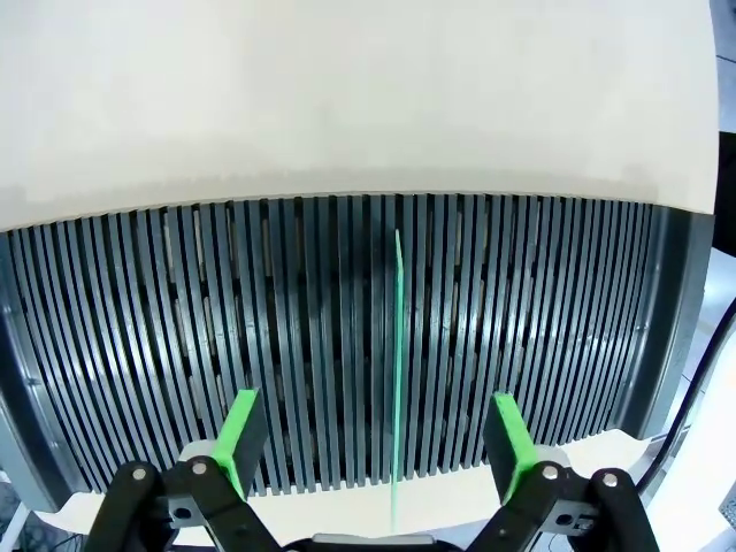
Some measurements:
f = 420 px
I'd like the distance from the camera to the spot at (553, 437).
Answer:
263 millimetres
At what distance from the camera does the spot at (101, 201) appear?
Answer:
184 millimetres
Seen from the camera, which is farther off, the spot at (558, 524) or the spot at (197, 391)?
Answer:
the spot at (197, 391)
